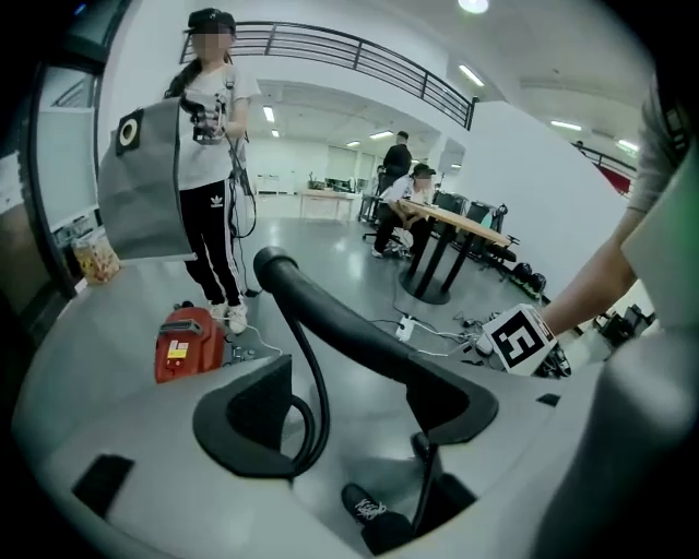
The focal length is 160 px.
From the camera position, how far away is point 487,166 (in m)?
2.593

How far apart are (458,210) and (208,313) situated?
413.8 centimetres

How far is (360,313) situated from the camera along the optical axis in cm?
118.2

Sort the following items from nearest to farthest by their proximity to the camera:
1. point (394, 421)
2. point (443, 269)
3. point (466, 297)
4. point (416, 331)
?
1. point (394, 421)
2. point (416, 331)
3. point (466, 297)
4. point (443, 269)

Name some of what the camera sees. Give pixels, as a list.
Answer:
- vacuum cleaner (188, 342)

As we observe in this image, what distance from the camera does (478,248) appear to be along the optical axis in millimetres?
2593

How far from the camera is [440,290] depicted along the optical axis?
1.613 metres

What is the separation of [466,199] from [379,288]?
324.4 cm

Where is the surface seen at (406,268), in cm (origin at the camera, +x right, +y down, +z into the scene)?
(70.3, -9.3, 194.3)

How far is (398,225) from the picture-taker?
193.3 centimetres

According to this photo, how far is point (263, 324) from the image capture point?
3.123 feet

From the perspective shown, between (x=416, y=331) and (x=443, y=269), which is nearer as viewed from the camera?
(x=416, y=331)

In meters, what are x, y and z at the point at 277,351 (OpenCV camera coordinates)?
(-0.392, 0.418, 0.827)

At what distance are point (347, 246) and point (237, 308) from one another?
159.7 centimetres

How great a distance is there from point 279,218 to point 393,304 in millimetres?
2644

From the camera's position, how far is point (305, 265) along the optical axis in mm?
1619

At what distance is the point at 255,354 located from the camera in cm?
77.4

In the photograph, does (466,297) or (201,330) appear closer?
(201,330)
